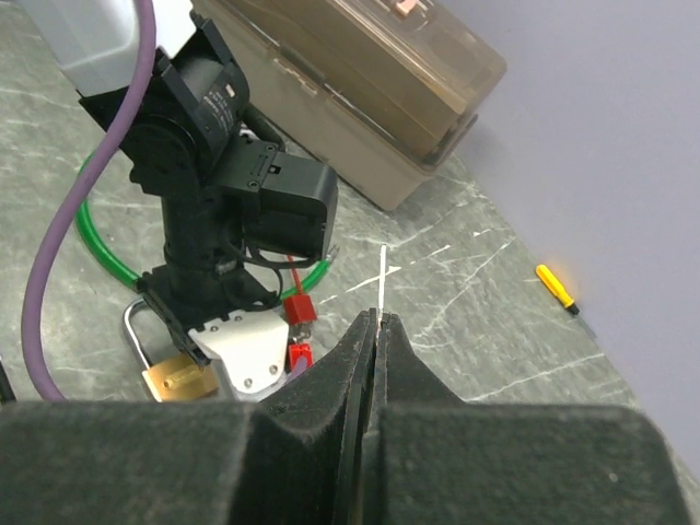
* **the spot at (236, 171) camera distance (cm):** 30.6
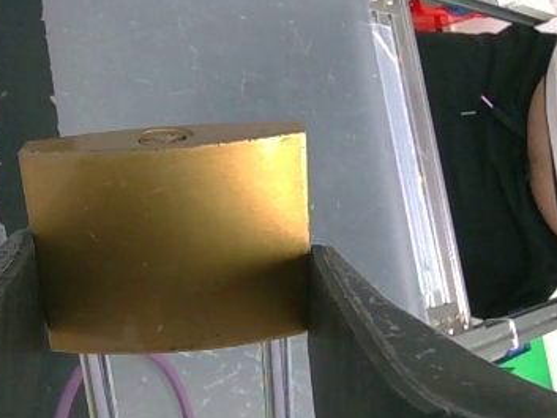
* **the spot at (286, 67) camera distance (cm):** 61.8
